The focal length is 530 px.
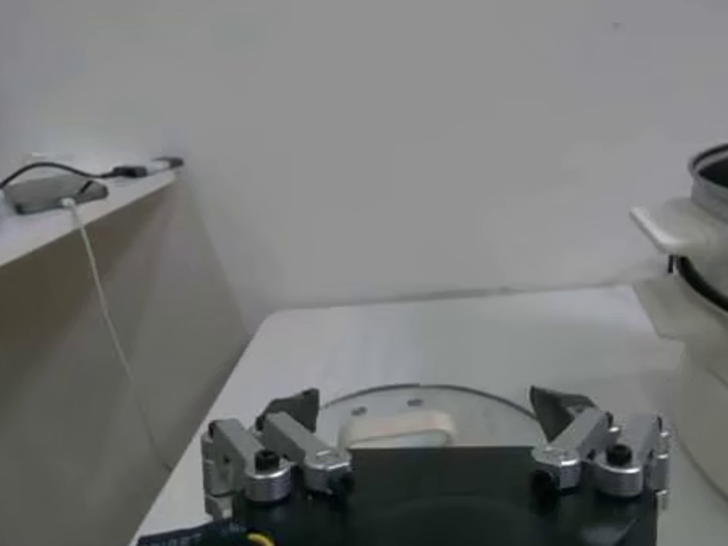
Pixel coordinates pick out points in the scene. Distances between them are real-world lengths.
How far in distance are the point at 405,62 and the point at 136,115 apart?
35.7cm

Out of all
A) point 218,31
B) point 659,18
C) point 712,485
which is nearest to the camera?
point 712,485

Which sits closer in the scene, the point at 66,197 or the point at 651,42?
the point at 66,197

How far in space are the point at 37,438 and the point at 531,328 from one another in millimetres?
833

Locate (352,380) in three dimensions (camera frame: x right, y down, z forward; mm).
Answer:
(-11, 115, 574)

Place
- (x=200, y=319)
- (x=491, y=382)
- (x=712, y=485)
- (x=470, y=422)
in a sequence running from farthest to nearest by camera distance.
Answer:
(x=200, y=319), (x=491, y=382), (x=470, y=422), (x=712, y=485)

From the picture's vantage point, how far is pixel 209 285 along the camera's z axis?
0.785 metres

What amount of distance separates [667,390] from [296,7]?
578 mm

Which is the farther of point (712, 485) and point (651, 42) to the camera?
point (651, 42)

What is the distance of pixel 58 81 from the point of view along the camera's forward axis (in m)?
0.708

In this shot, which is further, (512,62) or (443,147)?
(443,147)

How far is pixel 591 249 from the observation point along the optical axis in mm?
688

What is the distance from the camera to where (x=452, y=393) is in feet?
1.708

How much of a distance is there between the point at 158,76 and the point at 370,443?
54.4 centimetres

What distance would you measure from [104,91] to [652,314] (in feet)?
2.260

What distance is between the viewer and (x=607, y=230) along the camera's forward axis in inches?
26.59

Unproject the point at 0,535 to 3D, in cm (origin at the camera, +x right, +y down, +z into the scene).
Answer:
(-67.7, 49.0, 102.3)

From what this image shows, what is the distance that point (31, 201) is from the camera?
53.8cm

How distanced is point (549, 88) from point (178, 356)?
2.133 feet

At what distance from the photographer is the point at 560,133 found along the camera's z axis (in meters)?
0.640

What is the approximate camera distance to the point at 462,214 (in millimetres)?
695

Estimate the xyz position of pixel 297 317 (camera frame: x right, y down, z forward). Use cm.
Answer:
(-9.0, 6.1, 74.2)

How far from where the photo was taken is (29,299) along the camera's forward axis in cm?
82.0
